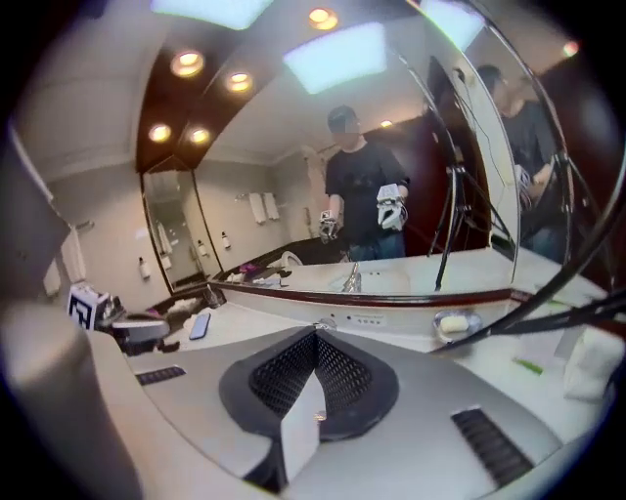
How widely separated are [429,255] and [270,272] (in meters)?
1.16

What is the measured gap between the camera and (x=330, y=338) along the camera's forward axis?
3.63 inches

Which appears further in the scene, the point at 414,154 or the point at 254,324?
the point at 414,154

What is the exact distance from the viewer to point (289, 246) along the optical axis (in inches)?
78.60

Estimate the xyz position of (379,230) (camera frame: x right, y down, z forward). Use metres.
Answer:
(0.405, -0.158, 0.899)

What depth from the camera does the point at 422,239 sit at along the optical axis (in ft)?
3.69

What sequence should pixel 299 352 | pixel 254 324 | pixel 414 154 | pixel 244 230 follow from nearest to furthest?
pixel 299 352, pixel 254 324, pixel 414 154, pixel 244 230

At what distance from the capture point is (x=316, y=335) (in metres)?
0.10

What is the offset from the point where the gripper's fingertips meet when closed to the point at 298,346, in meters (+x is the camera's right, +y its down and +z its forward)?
(-0.005, 0.007, -0.020)

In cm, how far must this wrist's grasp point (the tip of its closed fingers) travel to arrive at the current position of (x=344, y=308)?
31.5

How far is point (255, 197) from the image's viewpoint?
157.0cm

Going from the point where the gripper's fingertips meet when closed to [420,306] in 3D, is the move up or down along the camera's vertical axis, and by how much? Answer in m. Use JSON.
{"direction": "down", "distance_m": 0.062}

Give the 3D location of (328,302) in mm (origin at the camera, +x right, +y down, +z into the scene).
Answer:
(33, 136, 408)

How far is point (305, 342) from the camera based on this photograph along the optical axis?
9.2 cm

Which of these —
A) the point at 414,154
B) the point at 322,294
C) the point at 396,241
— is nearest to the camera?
the point at 322,294

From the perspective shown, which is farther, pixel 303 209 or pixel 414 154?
pixel 303 209

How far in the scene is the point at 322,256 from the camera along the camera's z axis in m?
2.01

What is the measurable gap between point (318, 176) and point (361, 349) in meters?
2.15

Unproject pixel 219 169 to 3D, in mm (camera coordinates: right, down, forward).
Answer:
(-1030, -914, 1254)

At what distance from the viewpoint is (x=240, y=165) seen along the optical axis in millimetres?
1457

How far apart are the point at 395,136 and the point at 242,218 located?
5.783ft

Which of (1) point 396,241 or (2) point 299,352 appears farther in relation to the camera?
(1) point 396,241

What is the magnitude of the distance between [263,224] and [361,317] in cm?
162.6

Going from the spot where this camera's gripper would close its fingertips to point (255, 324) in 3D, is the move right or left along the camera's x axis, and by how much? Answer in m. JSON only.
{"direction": "left", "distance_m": 0.244}

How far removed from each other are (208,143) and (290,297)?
4.181ft

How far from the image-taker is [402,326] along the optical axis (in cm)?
32.4

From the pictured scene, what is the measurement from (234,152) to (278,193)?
0.78 metres
